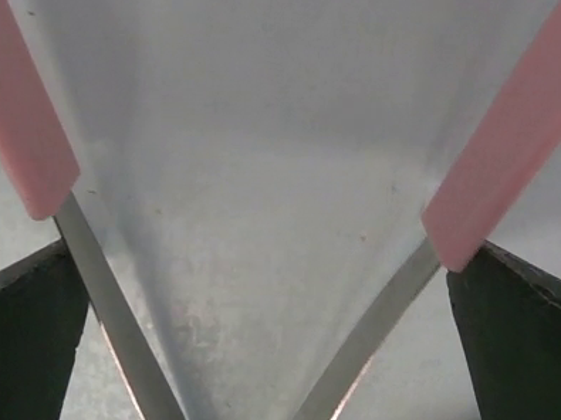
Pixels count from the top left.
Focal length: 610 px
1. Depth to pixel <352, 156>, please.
14.2cm
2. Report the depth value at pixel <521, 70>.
13.2cm
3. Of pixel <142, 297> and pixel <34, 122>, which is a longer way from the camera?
Pixel <142, 297>
